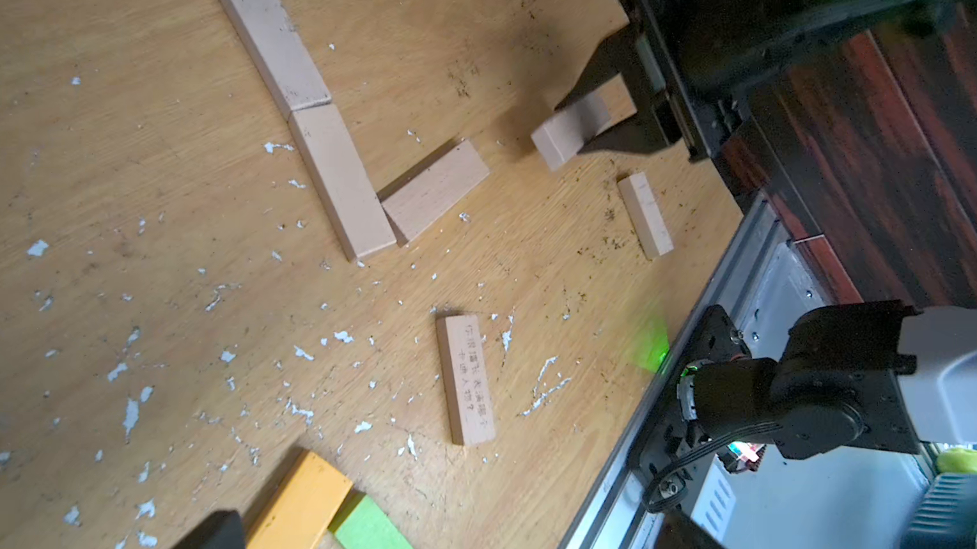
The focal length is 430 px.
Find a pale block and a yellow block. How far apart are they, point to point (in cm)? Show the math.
Pale block: pixel (319, 131), depth: about 25.8 cm
Yellow block: pixel (285, 535), depth: about 20.5 cm
Gap across the image: about 19.9 cm
Depth gap = 25.8 - 20.5 = 5.3 cm
Straight-line distance = sqrt(gap across the image^2 + depth gap^2) = sqrt(19.9^2 + 5.3^2) = 20.6 cm
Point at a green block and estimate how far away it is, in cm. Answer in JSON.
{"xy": [362, 528], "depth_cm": 22.4}
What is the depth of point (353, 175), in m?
0.264
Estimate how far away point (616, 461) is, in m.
0.334
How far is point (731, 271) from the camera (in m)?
0.473
